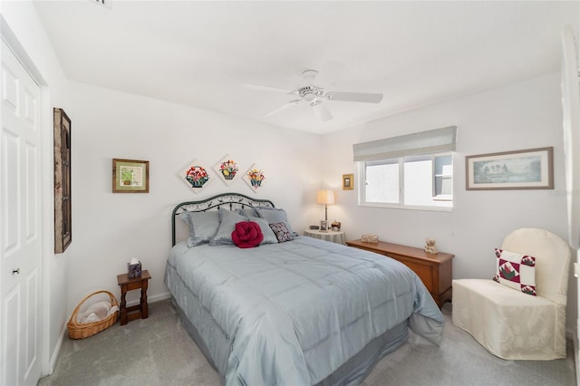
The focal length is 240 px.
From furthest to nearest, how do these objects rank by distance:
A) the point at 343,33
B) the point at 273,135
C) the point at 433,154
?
the point at 273,135
the point at 433,154
the point at 343,33

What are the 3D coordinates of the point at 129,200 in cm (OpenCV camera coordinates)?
(-192, 9, 292)

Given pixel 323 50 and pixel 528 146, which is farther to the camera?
pixel 528 146

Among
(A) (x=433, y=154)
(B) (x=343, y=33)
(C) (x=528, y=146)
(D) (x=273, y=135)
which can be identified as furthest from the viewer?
(D) (x=273, y=135)

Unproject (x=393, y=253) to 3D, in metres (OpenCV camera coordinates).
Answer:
(1.36, 0.79, 3.20)

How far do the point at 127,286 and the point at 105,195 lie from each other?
106 centimetres

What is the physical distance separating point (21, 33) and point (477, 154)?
13.4 ft

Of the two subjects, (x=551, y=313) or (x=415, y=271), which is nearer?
(x=551, y=313)

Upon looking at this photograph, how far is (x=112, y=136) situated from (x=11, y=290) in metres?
1.98

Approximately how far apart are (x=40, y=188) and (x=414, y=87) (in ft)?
11.6

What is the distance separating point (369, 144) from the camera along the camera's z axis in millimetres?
3973

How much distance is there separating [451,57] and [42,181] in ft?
11.2

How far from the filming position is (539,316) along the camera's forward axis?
6.66 feet

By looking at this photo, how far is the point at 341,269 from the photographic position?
2021 millimetres

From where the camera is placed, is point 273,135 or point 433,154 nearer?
point 433,154

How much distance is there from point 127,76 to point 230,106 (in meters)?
1.19

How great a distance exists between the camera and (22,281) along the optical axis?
1.46 meters

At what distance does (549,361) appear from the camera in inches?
78.2

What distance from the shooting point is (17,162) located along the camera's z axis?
1.42 meters

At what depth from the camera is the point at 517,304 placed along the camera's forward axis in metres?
2.06

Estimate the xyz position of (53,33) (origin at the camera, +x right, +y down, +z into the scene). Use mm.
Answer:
(-1762, -1183, 1817)

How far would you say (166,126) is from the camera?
10.4ft

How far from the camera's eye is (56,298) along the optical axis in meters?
2.10
